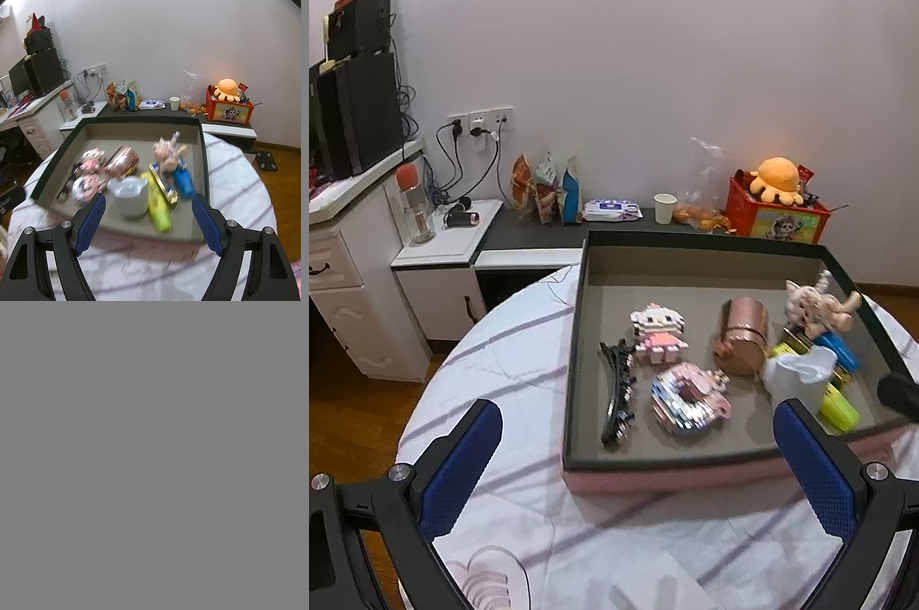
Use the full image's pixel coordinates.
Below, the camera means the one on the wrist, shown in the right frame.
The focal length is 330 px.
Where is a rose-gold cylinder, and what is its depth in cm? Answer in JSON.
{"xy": [741, 338], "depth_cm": 24.9}
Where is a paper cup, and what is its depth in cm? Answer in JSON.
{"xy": [665, 206], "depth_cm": 107.0}
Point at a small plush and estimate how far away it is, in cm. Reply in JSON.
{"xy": [813, 306], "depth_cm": 27.0}
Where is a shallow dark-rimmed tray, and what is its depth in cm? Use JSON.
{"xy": [695, 236], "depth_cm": 33.8}
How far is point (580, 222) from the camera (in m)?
1.070
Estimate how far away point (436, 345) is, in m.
1.098
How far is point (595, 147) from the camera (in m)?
1.026
